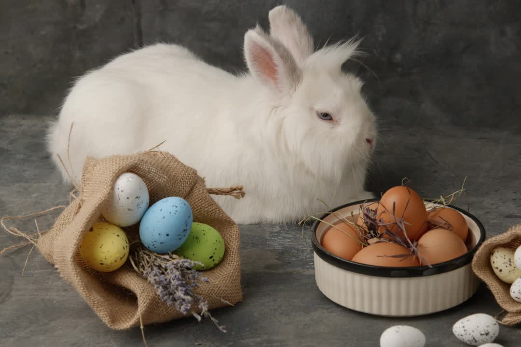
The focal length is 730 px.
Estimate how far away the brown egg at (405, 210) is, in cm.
243.8
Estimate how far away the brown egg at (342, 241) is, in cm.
248.4
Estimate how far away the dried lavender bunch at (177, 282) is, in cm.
232.2
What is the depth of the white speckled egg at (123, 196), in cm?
232.6
